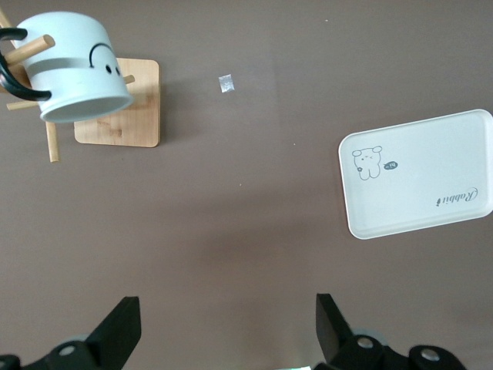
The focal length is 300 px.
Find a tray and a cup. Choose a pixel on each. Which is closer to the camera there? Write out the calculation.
Tray: pixel (417, 175), depth ≈ 59.6 cm
Cup: pixel (75, 79), depth ≈ 28.5 cm
Depths: 28.5 < 59.6
Closer to the camera: cup
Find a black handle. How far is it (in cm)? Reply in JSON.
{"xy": [9, 82], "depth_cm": 25.8}
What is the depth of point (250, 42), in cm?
55.0
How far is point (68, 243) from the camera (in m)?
0.62
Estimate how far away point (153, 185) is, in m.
0.60
